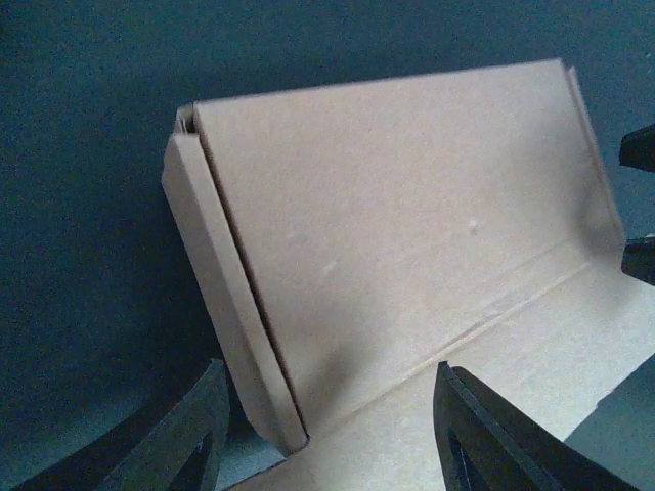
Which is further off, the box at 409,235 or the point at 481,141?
the point at 481,141

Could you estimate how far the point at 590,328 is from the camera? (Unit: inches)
6.3 inches

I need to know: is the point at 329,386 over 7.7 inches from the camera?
no

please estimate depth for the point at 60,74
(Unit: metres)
0.134 metres

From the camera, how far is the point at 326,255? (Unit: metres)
0.109 metres

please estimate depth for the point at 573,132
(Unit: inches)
6.9 inches

